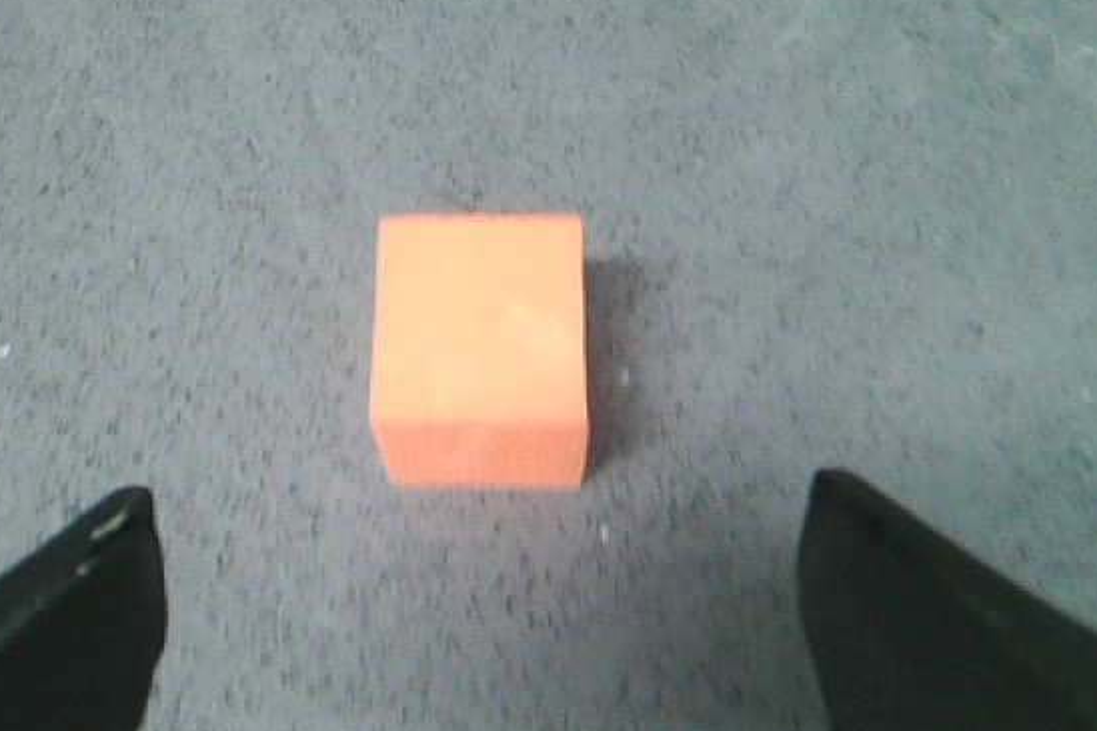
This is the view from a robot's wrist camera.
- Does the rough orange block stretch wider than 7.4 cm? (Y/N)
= N
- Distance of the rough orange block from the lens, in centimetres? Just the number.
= 27.6
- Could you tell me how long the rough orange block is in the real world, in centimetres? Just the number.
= 8.3
